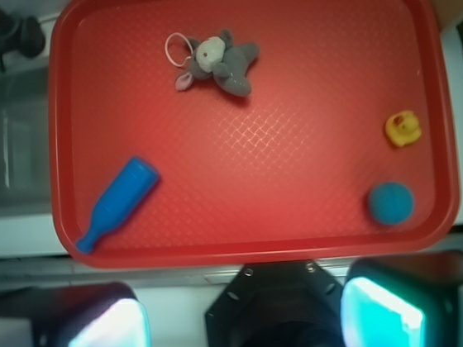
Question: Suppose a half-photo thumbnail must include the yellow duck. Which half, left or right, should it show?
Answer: right

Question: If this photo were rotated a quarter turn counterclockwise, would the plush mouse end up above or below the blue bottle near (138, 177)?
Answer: above

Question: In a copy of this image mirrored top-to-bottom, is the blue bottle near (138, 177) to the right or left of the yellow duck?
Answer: left

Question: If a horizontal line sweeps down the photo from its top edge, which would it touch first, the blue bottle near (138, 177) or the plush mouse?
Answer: the plush mouse

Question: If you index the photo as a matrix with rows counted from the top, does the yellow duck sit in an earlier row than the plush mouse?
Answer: no

